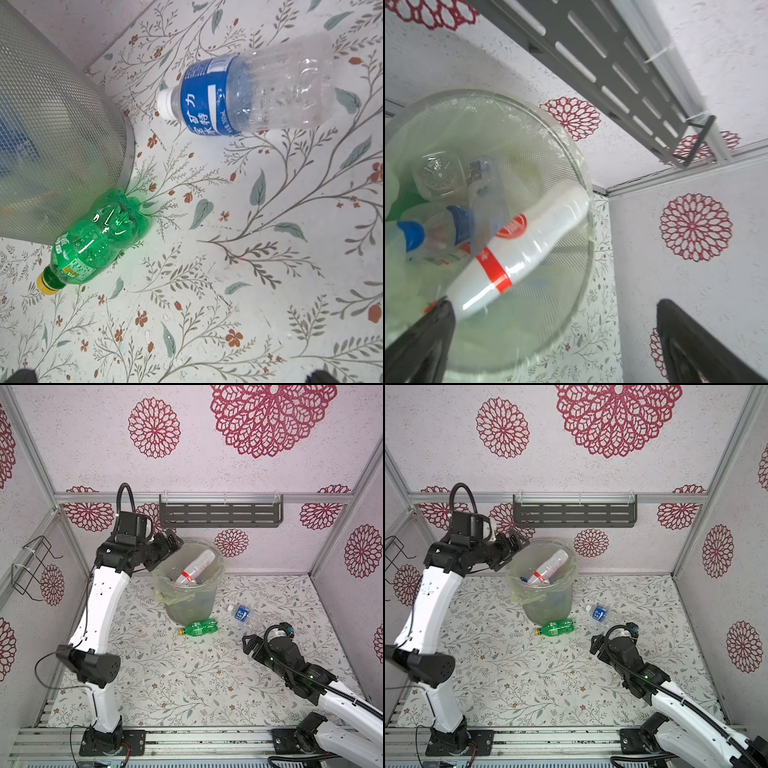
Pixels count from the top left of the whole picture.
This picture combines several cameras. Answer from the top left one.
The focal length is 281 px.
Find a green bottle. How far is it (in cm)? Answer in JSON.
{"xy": [96, 239], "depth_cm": 29.4}
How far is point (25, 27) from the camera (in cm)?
26.4
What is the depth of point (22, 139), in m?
0.260
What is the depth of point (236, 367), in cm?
23.1
